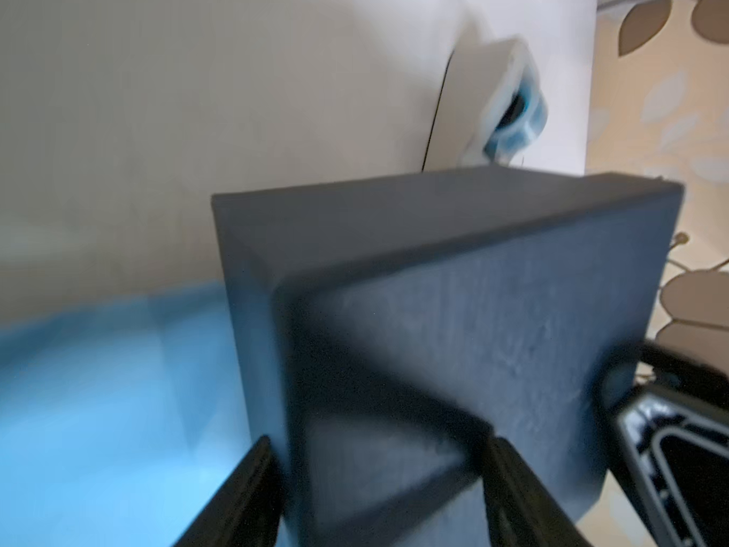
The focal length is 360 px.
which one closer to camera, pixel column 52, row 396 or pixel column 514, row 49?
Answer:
pixel column 52, row 396
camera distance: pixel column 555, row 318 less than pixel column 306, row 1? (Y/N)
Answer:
Y
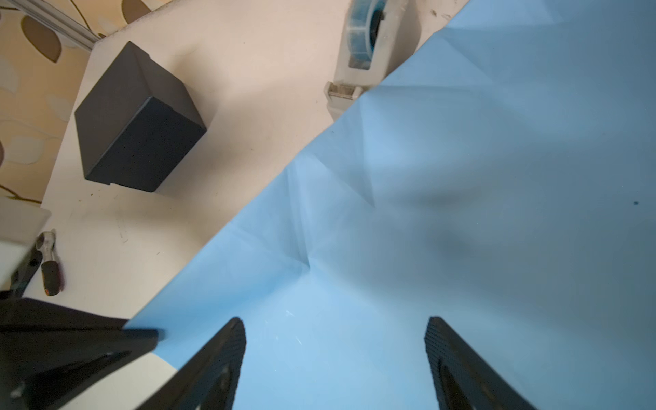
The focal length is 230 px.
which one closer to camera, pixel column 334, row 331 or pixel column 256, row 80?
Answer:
pixel column 334, row 331
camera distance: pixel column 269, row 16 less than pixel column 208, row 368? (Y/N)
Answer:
N
